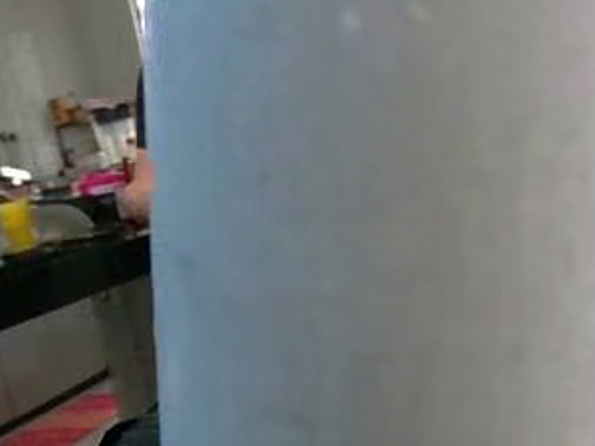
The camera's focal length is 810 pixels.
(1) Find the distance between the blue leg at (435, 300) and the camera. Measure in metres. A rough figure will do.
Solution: 0.05 m
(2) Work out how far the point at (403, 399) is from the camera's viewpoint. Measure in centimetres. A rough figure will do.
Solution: 5 cm
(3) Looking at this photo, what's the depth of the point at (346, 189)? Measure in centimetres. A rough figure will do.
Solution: 5 cm
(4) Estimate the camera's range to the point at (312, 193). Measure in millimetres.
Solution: 51 mm
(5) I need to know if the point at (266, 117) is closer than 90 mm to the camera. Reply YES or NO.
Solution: YES
